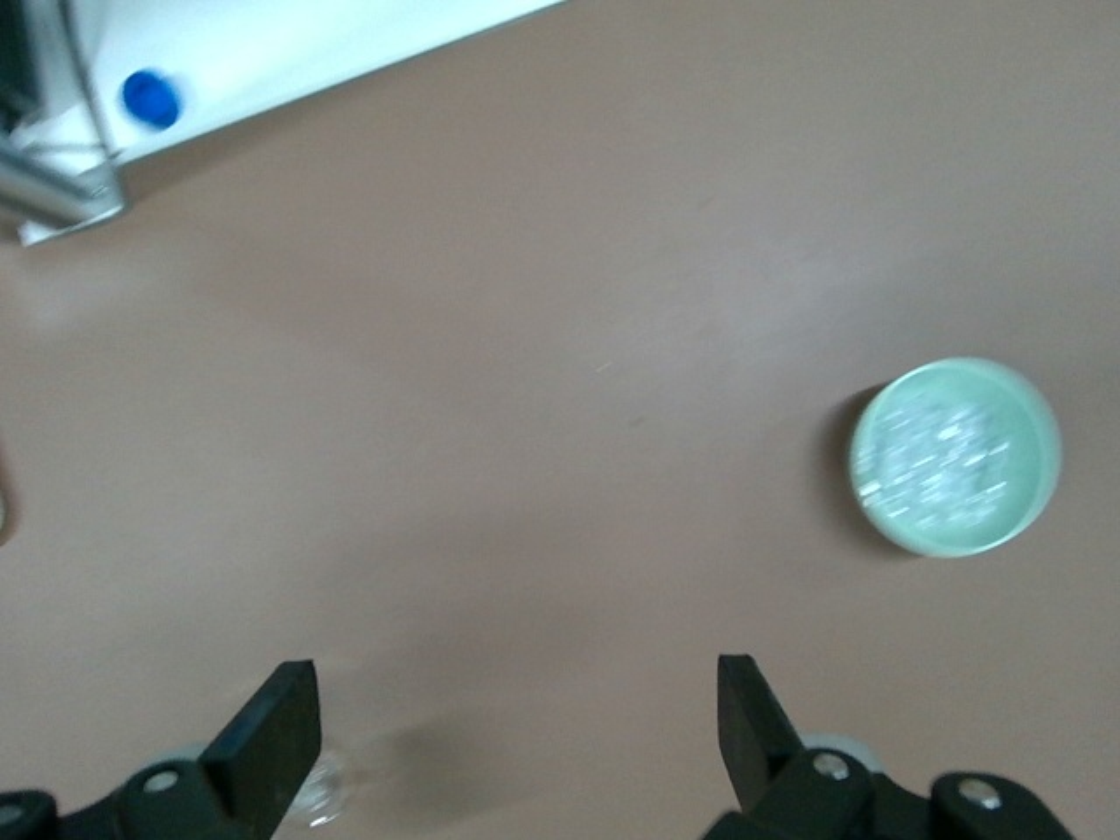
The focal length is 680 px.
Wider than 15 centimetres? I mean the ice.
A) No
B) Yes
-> A) No
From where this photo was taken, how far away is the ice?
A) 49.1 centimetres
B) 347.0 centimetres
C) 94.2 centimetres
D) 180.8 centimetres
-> A) 49.1 centimetres
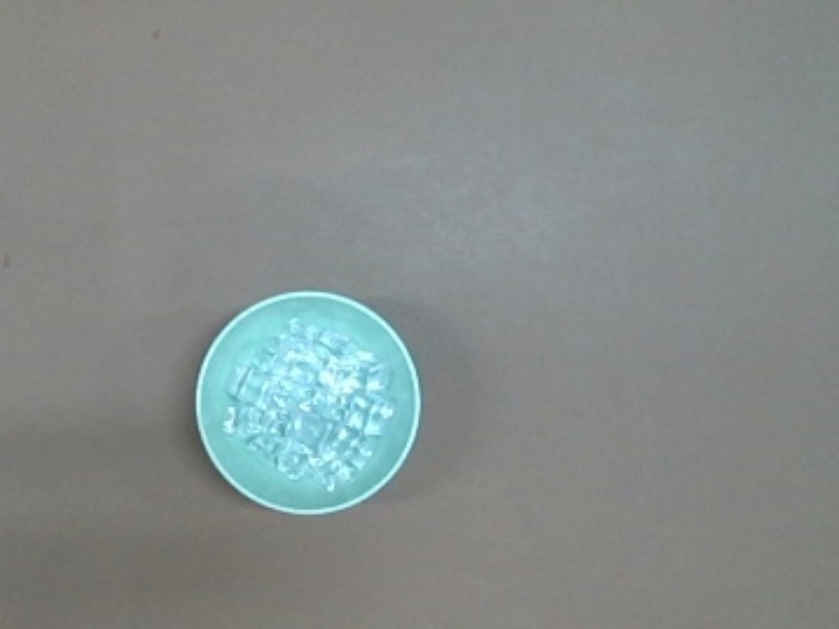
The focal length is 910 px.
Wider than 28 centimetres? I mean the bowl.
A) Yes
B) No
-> B) No
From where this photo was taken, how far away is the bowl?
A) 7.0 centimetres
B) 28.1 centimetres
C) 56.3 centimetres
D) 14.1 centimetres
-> C) 56.3 centimetres
